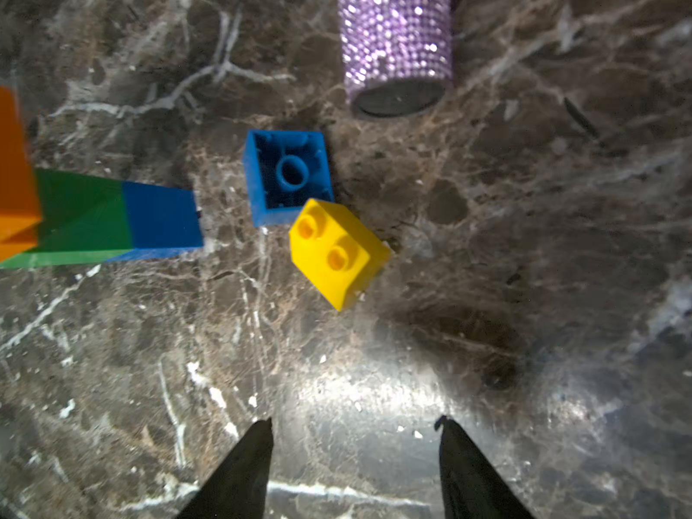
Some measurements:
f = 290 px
**How much do the fingers need to go left or right to get in line with the blue lego brick near [285, 157]?**
Left by 3cm

**From the wrist camera's point of view, how high or low is the blue lego brick near [285, 157] relative to the gripper's aim?**
Up by 7cm

**Is the glittery pink microphone near [395, 33] to the gripper's left or to its right?**
Right

**In the approach direction, what's the distance between the fingertips and the glittery pink microphone near [395, 33]?**
~4cm

**To point the jaws dead-on at the yellow lego brick near [337, 253], how much should they move horizontally and vertically in the gripper's own frame?**
Left by 1cm, up by 4cm

**Need the vertical delta between the gripper's pointing axis and the glittery pink microphone near [395, 33] in gripper coordinates.**
Up by 11cm

**I need the approach-axis distance from the fingertips to the blue lego brick near [285, 157].**
~7cm

